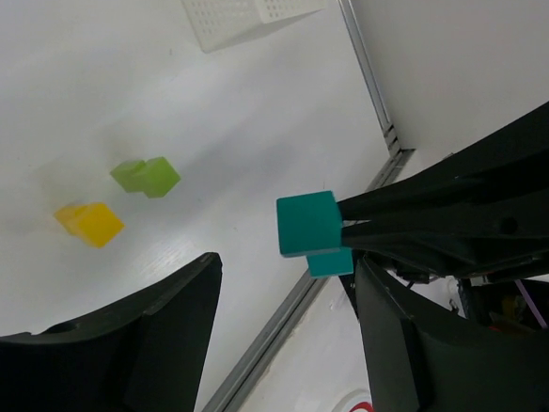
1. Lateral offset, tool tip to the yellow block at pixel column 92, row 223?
left 14.8 centimeters
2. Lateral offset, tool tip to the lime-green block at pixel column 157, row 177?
left 11.4 centimeters
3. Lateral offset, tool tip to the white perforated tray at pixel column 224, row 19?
left 7.6 centimeters
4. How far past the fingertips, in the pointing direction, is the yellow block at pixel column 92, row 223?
approx. 8.8 centimeters
